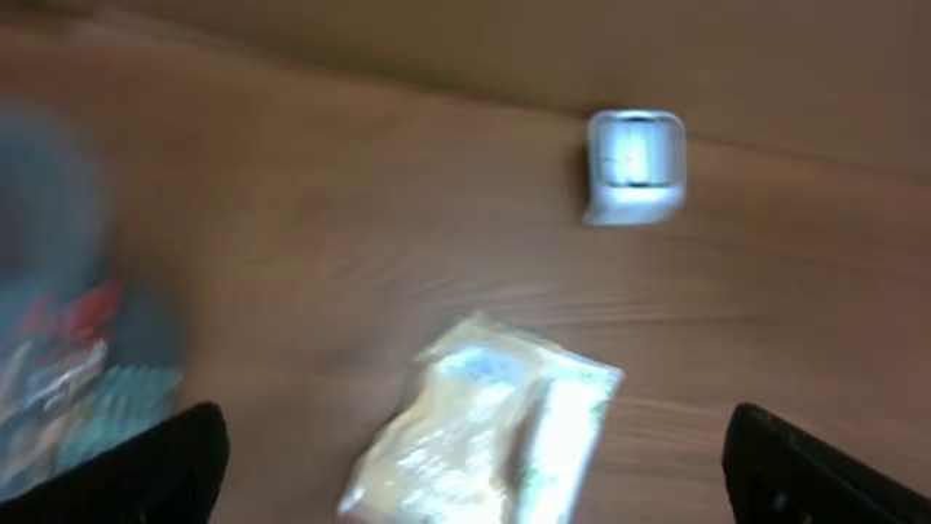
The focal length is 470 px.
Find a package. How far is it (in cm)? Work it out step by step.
Location: (512, 399)
Endpoints: (402, 410), (579, 482)
Apparent span = sqrt((579 - 402)**2 + (482 - 410)**2) = 191 px
Physical span ~ 19.5 cm
Distance from the camera = focal length * physical span / apparent span = 470 * 19.5 / 191 = 48.0 cm
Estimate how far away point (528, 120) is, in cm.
65.0
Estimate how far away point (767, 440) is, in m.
0.076
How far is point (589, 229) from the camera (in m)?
0.611
